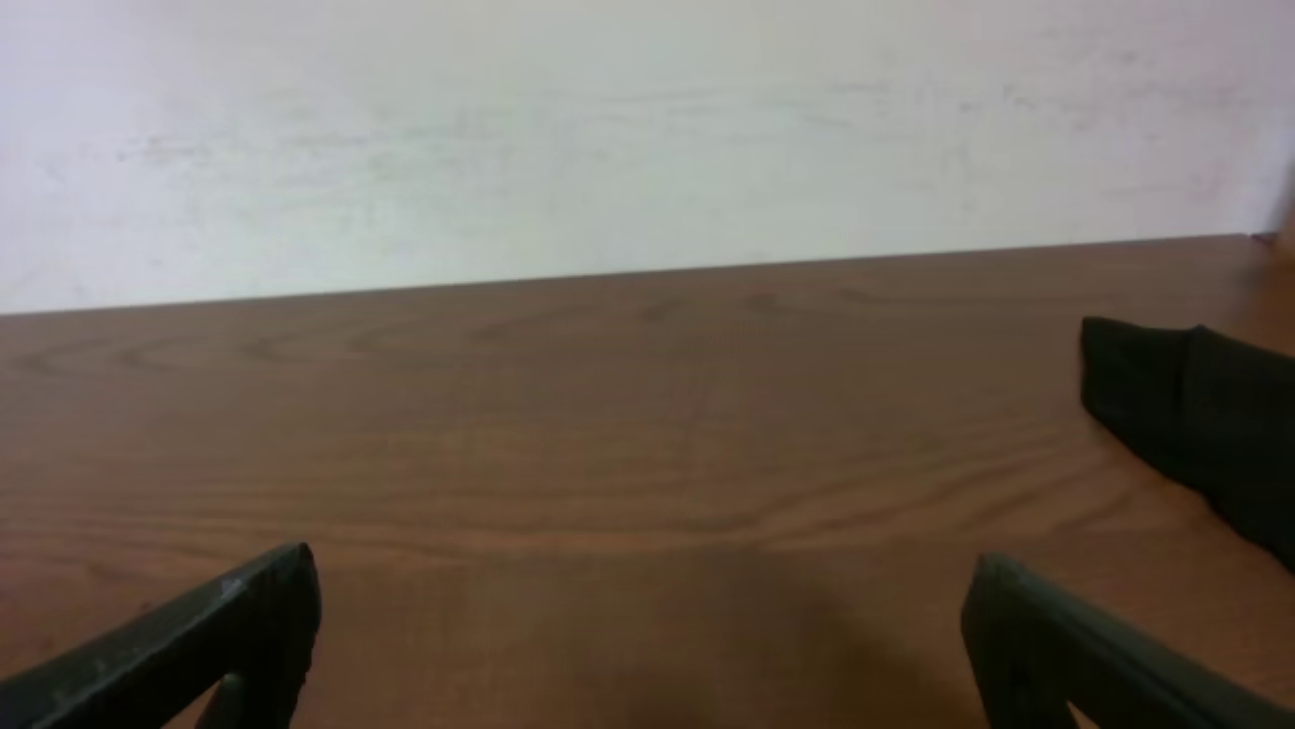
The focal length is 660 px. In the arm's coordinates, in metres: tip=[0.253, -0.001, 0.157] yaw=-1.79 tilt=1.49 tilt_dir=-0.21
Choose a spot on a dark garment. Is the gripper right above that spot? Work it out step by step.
Dark garment: at (1202, 416)
Going straight down, the gripper lands: below the picture
Gap right in the picture ≈ 0.294 m
Gap up in the picture ≈ 0.238 m
Picture right, in the arm's axes = (cos(yaw), sin(yaw)) = (cos(-1.79), sin(-1.79)) = (-0.217, -0.976)
Picture up, in the arm's axes = (-sin(yaw), cos(yaw)) = (0.976, -0.217)
Move = gap right × picture right + gap up × picture up = 0.294 × (-0.217, -0.976) + 0.238 × (0.976, -0.217) = (0.168, -0.339) m
Goal = tip + move = (0.253, -0.001) + (0.168, -0.339) = (0.421, -0.340) m
Length of the move = √(0.168² + (-0.339)²) = 0.378 m
Lined up (within 0.02 m)? 0.378 ≥ 0.02, so no
